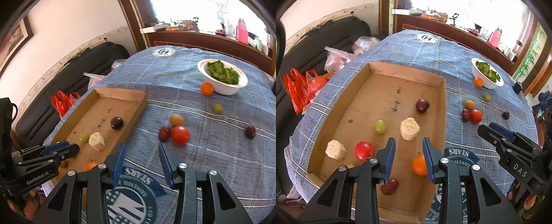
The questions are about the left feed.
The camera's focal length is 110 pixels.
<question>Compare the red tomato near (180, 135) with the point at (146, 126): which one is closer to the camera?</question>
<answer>The red tomato near (180, 135).</answer>
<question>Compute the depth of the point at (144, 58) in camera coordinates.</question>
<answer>Approximately 46.0 centimeters.</answer>
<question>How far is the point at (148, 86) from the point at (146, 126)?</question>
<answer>Approximately 12.8 centimeters.</answer>
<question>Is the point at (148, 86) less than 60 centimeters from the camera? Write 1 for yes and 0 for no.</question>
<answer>1</answer>
